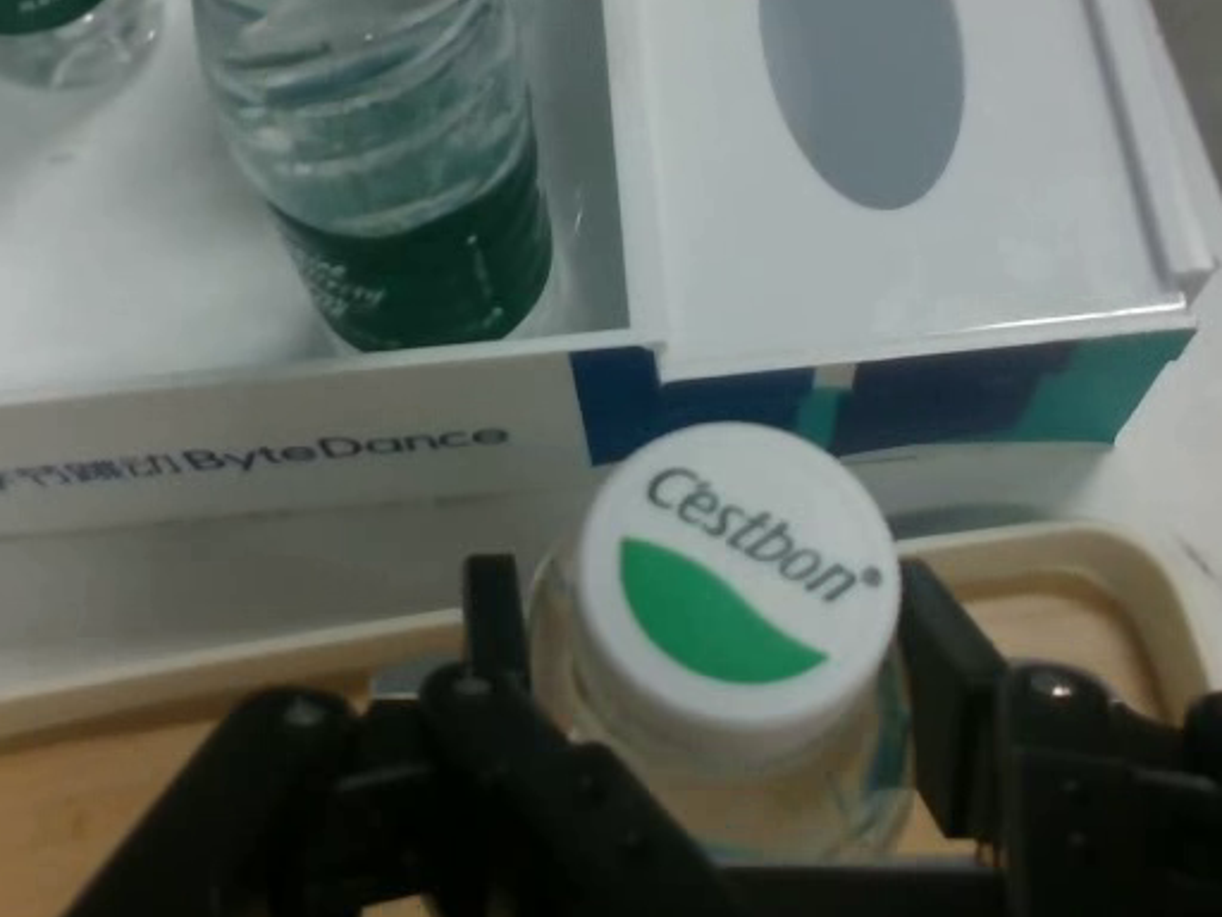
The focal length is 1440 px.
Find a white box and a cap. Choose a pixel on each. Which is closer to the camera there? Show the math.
White box: at (36, 323), depth ≈ 39.5 cm
Cap: at (736, 583), depth ≈ 15.0 cm
Compare the depths: 15.0 < 39.5
Closer: cap
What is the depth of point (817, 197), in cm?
30.2
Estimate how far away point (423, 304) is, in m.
0.310
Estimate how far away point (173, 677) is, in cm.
34.1
